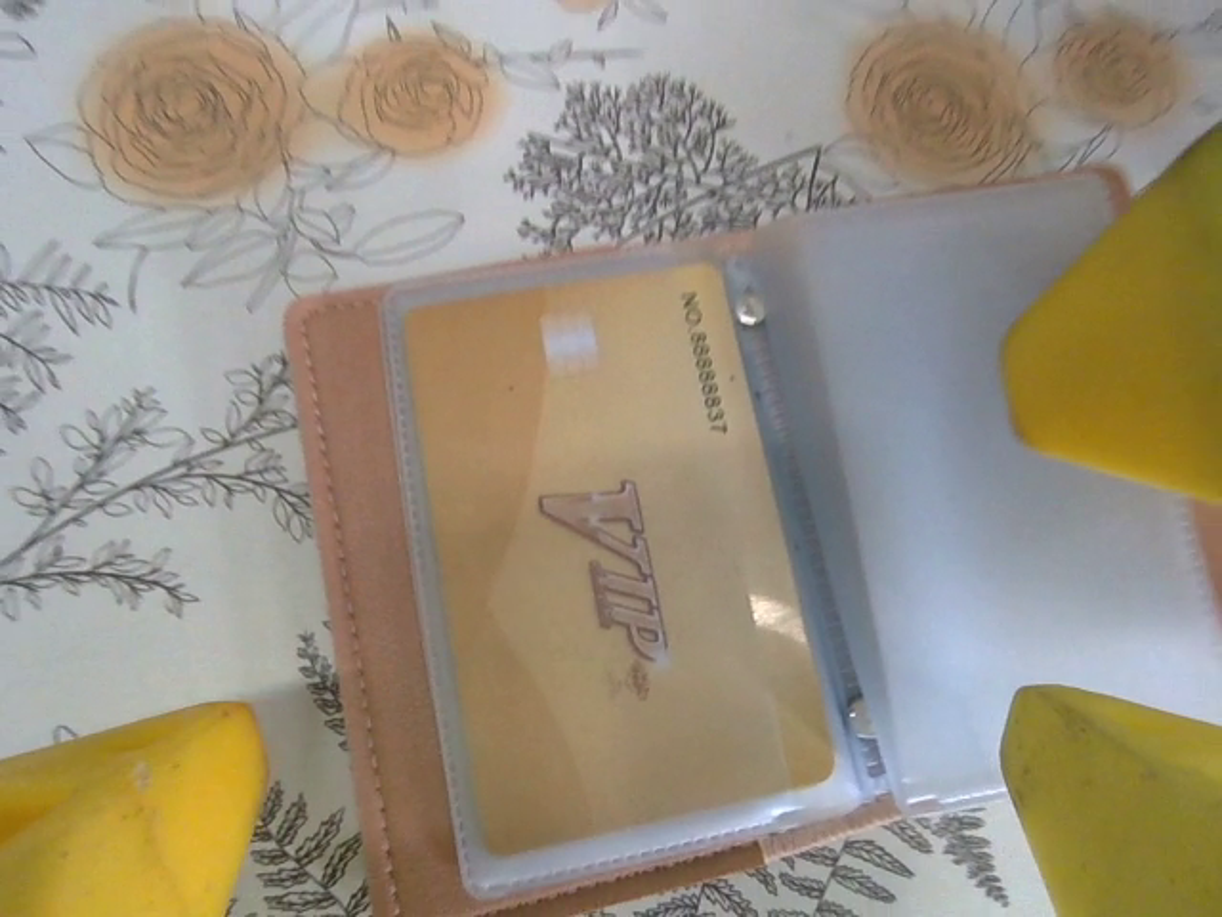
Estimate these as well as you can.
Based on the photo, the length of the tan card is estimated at 8 cm.
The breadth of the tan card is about 5 cm.
